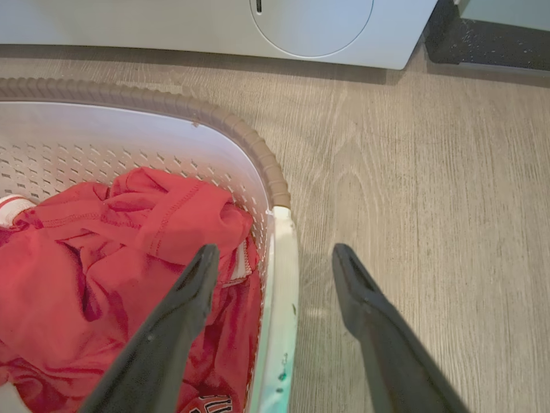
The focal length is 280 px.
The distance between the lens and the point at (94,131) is 0.181 m.
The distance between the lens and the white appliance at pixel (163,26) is 0.287 m.
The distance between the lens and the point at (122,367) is 0.063 m.
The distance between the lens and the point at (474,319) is 0.255 m.
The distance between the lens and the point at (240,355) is 0.197 m.
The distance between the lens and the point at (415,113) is 0.326 m.
